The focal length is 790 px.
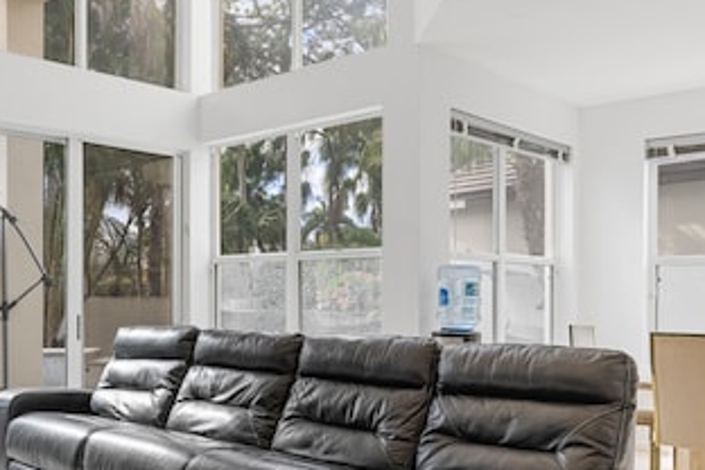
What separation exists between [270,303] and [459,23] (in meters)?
2.53

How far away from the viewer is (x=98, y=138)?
5821 mm

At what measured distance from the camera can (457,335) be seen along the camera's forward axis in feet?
16.1

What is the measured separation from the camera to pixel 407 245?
5.17m

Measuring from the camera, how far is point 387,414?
332cm

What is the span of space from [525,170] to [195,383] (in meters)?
3.52

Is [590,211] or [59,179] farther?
[590,211]

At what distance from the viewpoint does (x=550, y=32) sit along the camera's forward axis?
5054 mm

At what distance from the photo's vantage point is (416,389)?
3350 mm

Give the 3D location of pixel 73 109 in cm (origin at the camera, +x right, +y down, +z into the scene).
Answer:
(-204, -92, 561)

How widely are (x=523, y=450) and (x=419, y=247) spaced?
229cm

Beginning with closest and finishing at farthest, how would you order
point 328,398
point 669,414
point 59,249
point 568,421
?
point 568,421, point 328,398, point 669,414, point 59,249

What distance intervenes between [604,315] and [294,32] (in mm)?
3430

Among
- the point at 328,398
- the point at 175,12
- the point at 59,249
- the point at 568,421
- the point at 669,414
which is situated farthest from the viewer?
the point at 175,12

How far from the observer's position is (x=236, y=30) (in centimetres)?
656

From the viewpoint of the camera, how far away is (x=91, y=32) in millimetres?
5955

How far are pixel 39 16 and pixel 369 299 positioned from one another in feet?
10.3

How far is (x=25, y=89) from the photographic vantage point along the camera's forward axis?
5.31 metres

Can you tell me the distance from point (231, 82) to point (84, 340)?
2.42 meters

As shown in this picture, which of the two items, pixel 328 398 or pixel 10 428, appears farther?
pixel 10 428

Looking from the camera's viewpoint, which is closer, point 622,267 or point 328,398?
point 328,398

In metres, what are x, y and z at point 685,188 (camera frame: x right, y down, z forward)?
(2.59, -0.35, 6.60)

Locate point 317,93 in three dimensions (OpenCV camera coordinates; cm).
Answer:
(-27, -100, 570)
